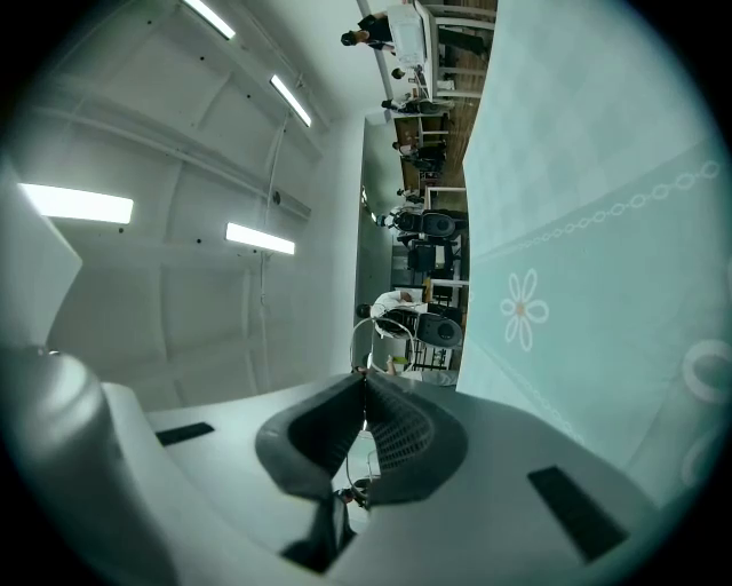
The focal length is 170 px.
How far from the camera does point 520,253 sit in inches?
10.40

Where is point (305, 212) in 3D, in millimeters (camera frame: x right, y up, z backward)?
(-1335, 1789, -3632)

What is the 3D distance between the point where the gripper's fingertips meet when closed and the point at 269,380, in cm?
345.0

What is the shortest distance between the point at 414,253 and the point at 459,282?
114.4 centimetres

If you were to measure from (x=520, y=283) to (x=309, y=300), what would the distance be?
3.896 meters

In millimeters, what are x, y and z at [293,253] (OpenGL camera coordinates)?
(-1146, 600, -2636)

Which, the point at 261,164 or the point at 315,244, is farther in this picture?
the point at 315,244

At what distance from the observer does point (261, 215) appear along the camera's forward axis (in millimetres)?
2740

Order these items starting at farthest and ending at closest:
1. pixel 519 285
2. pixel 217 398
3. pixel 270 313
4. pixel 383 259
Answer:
pixel 383 259 → pixel 270 313 → pixel 217 398 → pixel 519 285

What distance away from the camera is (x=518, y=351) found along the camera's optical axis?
0.823 feet

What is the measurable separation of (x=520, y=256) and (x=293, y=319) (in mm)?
4240

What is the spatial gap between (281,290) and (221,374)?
2.025 m

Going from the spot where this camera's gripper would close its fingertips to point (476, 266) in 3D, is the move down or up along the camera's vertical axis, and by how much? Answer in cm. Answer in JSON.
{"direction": "up", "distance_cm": 13.5}

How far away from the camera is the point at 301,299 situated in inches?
152.01

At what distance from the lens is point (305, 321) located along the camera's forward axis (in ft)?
12.651

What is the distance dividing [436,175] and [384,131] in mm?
2202

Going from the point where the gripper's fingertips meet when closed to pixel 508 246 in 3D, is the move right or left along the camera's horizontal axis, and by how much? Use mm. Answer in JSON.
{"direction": "right", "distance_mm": 326}

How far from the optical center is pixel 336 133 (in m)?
3.575

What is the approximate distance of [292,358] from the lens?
12.905 feet

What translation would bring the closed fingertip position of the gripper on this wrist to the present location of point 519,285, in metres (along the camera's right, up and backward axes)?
(0.308, 0.063, -0.163)

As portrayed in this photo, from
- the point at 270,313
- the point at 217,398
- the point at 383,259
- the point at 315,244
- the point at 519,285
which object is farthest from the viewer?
the point at 383,259

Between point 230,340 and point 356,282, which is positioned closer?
point 230,340

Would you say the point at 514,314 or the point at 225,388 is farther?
the point at 225,388

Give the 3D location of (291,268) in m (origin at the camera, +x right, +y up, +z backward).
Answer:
(-1.673, 0.510, -3.746)

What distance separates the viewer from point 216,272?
216.2cm

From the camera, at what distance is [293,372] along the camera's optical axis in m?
3.965

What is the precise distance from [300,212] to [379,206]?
282.3 centimetres
